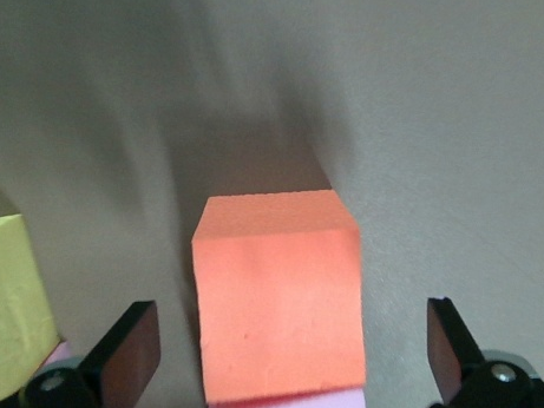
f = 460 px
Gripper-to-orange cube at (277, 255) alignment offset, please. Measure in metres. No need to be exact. 0.00m left / 0.02m up.
